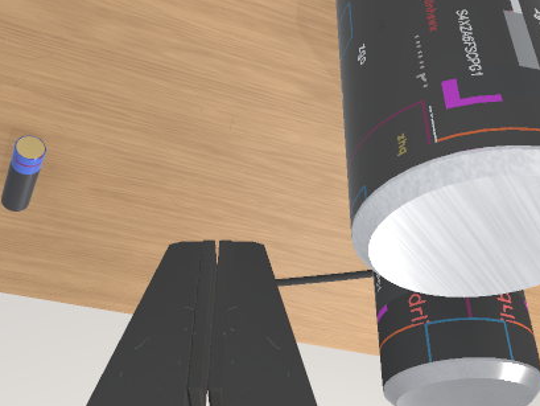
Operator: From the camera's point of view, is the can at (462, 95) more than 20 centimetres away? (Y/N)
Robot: N
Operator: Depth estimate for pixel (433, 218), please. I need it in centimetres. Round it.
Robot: 16 centimetres
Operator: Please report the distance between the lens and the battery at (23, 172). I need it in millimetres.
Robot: 326 millimetres
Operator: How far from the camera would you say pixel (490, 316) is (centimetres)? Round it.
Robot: 22 centimetres
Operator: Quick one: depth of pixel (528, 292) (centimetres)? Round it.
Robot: 46 centimetres
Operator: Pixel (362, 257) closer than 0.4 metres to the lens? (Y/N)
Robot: Y
